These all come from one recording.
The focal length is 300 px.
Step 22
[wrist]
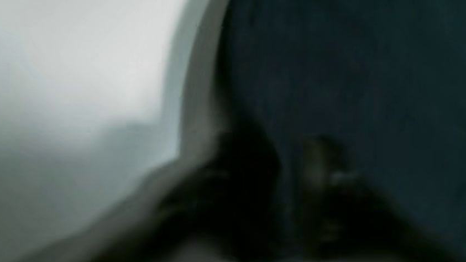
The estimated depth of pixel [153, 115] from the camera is 0.12 meters.
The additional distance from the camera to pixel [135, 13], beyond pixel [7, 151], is 0.02 meters.
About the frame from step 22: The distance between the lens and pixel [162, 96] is 0.12 meters.
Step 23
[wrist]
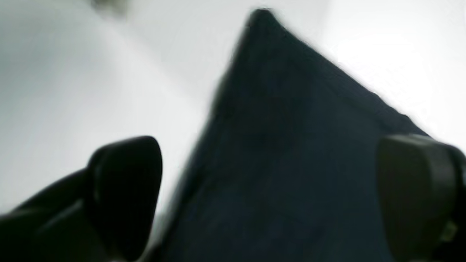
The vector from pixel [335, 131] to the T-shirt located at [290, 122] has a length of 0.06 meters.
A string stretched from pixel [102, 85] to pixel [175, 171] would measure 0.08 meters.
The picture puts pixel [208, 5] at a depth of 0.35 meters.
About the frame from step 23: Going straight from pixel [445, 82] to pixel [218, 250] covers 0.54 meters.
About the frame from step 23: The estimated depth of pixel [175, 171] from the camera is 0.24 meters.
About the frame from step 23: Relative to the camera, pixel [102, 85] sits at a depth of 0.25 meters.
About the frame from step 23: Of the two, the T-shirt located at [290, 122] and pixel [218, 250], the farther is the T-shirt located at [290, 122].
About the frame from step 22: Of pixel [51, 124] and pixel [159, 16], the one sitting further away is pixel [159, 16].
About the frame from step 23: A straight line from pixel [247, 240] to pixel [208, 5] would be 0.25 meters long.
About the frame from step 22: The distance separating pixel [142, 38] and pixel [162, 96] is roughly 0.02 meters.
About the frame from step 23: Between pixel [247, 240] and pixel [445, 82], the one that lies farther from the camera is pixel [445, 82].
